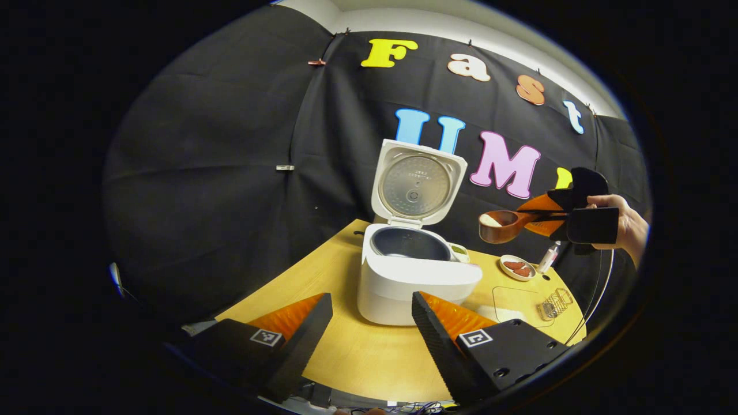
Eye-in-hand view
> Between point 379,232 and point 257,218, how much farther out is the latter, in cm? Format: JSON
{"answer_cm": 28.1}
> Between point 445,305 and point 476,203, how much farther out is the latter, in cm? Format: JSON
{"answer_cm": 62.8}
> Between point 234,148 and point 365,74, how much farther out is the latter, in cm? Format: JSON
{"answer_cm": 15.6}
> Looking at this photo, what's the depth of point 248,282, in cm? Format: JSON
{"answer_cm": 75.5}
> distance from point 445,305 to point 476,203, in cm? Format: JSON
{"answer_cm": 76.7}
